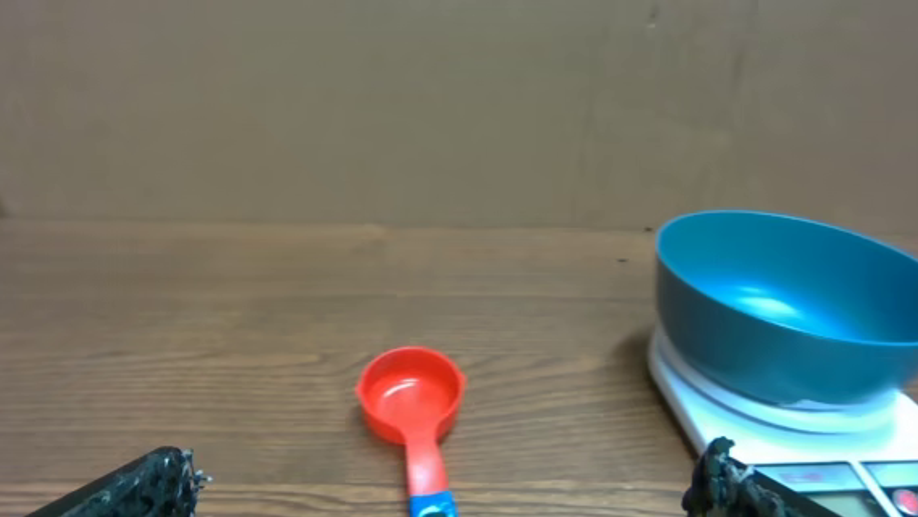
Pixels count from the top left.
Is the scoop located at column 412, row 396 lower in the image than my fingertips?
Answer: No.
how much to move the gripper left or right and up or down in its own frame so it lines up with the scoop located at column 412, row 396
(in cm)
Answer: Shift 2.4 centimeters left and 13.8 centimeters down.
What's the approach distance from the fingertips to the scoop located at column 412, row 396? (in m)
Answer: Looks like 0.205 meters.
